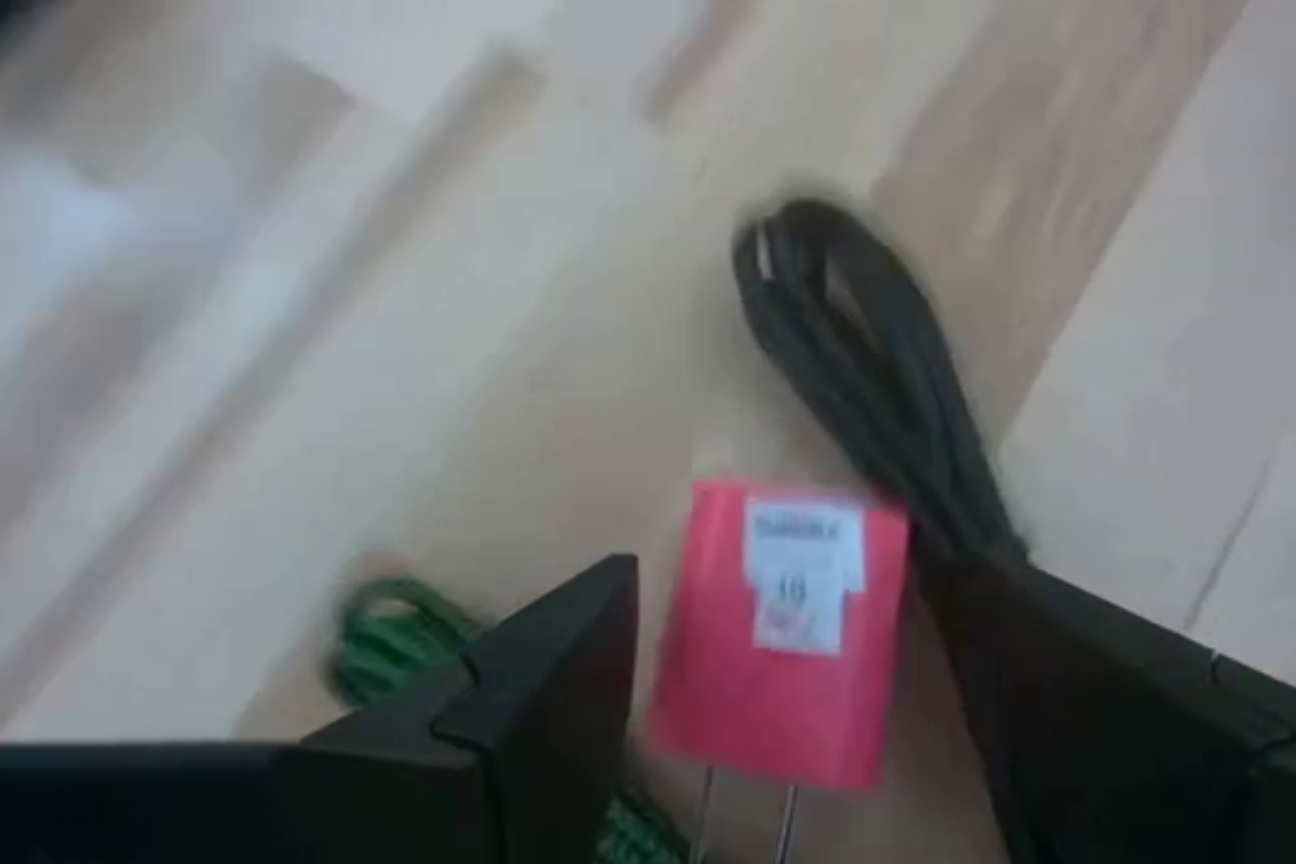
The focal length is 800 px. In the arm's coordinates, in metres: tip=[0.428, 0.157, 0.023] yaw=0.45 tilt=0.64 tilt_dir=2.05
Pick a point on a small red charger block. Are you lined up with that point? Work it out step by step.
Small red charger block: at (776, 646)
Where the gripper would land, going straight down: (811, 583)
Error right in the picture ≈ -0.004 m
Error up in the picture ≈ -0.008 m
Picture right, in the arm's axes = (cos(yaw), sin(yaw)) = (cos(0.45), sin(0.45)) = (0.900, 0.435)
Picture up, in the arm's axes = (-sin(yaw), cos(yaw)) = (-0.435, 0.900)
Move = error right × picture right + error up × picture up = -0.004 × (0.900, 0.435) + (-0.008) × (-0.435, 0.900) = (0.000, -0.009) m
New position = tip + move = (0.428, 0.157) + (0.000, -0.009) = (0.428, 0.148) m
Length of the move = √(0.000² + (-0.009)²) = 0.009 m
Lined up (within 0.02 m)? 0.009 < 0.02, so yes
